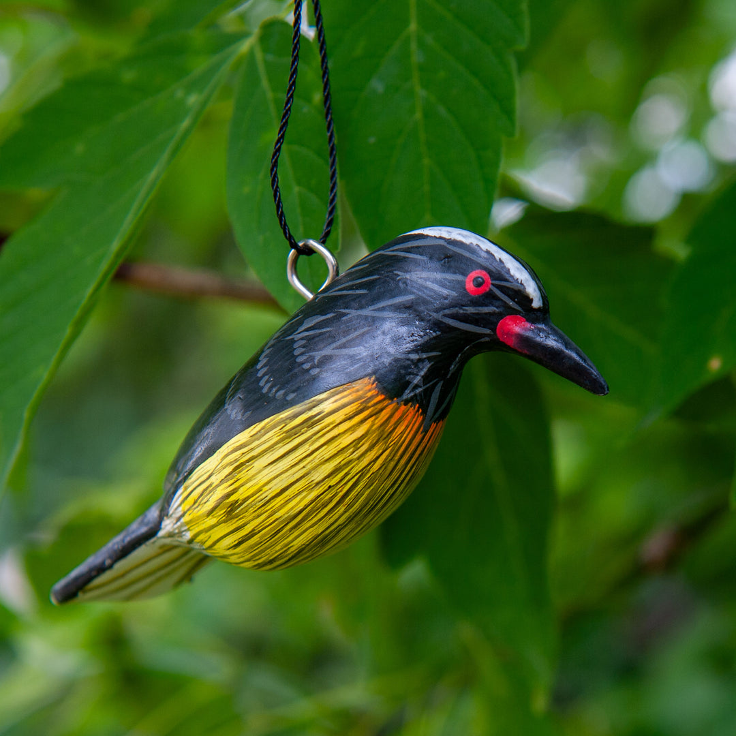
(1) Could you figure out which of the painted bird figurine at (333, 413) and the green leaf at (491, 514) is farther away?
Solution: The green leaf
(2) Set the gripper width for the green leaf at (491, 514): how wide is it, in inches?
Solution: About 1.1 in
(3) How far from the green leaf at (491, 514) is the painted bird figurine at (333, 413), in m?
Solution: About 0.069 m
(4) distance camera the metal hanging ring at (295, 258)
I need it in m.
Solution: About 0.156 m
